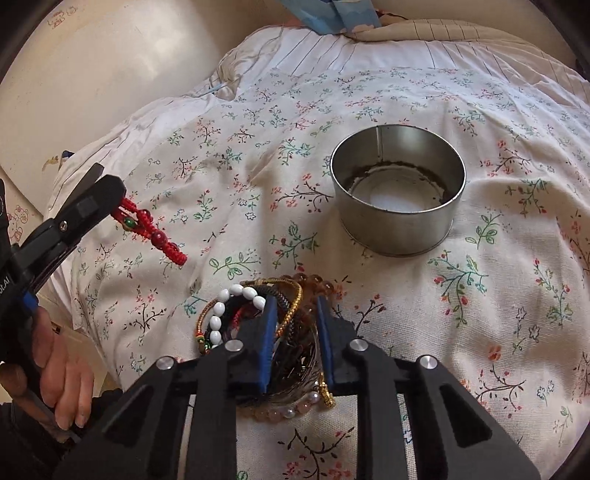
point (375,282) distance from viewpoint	142 millimeters
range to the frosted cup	frosted cup not found
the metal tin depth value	173 millimeters
